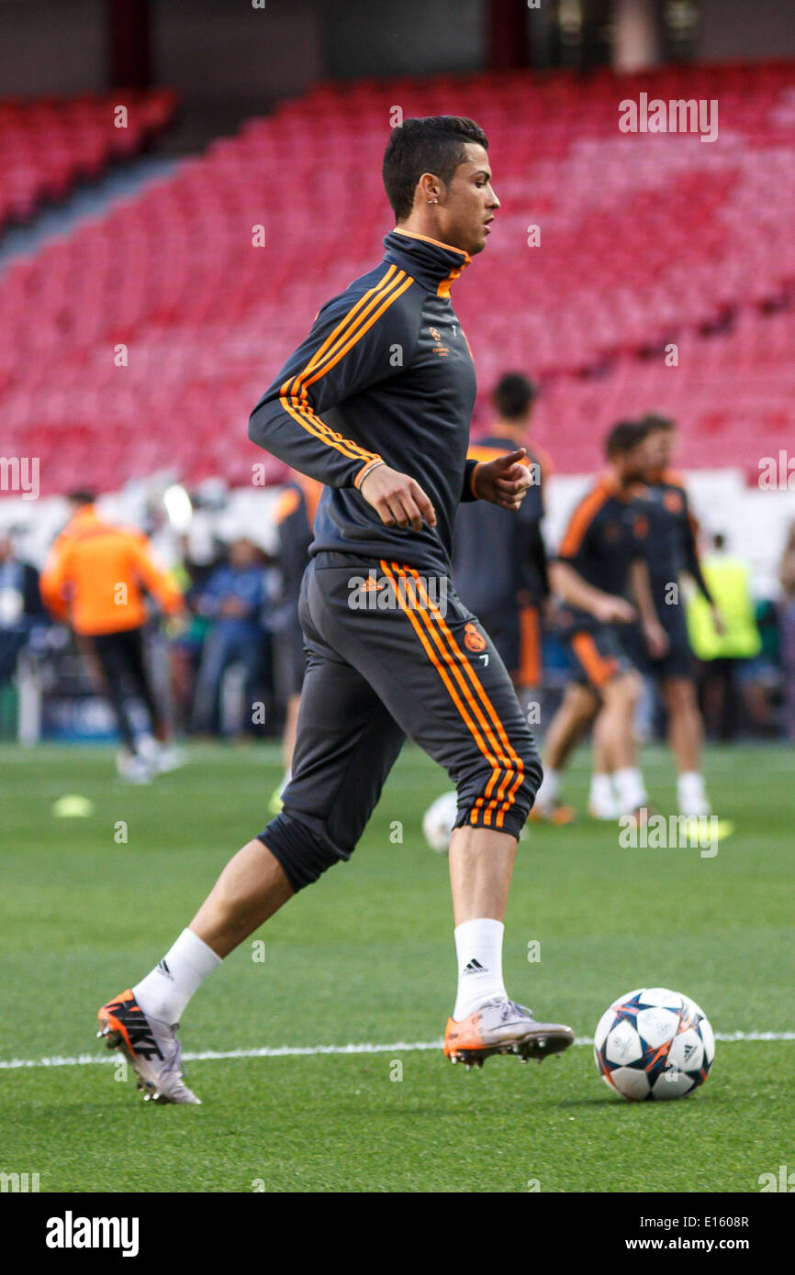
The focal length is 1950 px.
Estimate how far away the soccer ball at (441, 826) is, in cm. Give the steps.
Edges: (452, 791), (436, 853)
Real size ≈ 31.4 cm
Apparent size = √((452 - 436)² + (853 - 791)²) = 64 px
Distance = focal length · real size / apparent size = 1950 · 31.4 / 64 = 956.7 cm
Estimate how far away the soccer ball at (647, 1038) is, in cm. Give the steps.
Edges: (593, 1044), (714, 1044)
Real size ≈ 27.6 cm
Apparent size = 714 - 593 = 121 px
Distance = focal length · real size / apparent size = 1950 · 27.6 / 121 = 444.8 cm
